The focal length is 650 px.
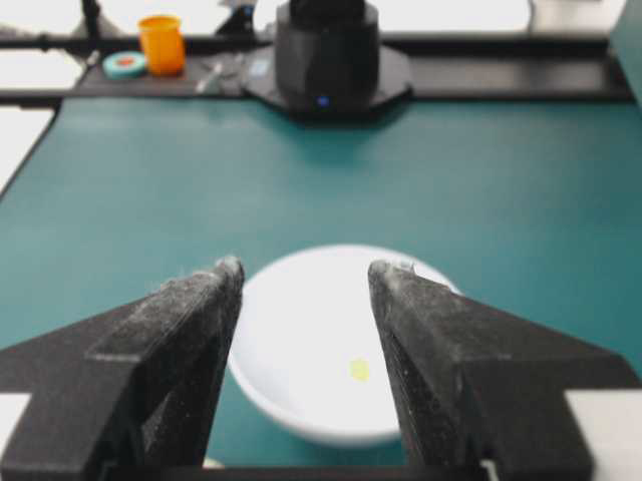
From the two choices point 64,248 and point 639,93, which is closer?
point 64,248

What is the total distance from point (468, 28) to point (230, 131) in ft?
1.53

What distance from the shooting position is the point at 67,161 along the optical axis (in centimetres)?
67.7

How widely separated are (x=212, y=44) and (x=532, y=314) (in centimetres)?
61.5

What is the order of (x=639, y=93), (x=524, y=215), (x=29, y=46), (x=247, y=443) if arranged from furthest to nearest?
(x=29, y=46) → (x=639, y=93) → (x=524, y=215) → (x=247, y=443)

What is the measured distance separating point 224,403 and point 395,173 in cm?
31.9

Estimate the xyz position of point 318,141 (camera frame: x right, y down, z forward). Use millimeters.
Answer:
(2, -119, 712)

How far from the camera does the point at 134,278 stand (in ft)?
1.76

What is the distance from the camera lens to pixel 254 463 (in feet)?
1.32

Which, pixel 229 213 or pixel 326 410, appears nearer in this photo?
pixel 326 410

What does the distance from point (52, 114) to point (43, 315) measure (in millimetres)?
344

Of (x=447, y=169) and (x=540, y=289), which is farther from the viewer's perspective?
(x=447, y=169)

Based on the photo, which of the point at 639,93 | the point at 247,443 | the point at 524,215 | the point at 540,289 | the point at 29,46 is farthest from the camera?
the point at 29,46

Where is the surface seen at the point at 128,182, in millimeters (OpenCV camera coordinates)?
(-186, -67, 646)

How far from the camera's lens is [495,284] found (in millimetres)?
531

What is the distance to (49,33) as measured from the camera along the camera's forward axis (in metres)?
0.94

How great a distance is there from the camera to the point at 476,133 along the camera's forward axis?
728mm

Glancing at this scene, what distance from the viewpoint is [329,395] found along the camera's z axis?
43.2 centimetres

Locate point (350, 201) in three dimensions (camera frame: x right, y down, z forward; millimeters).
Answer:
(32, -46, 621)

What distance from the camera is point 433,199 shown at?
624 millimetres

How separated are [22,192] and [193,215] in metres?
0.17

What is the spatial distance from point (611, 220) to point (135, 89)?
1.840ft

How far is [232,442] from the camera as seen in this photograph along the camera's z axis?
41.5 centimetres
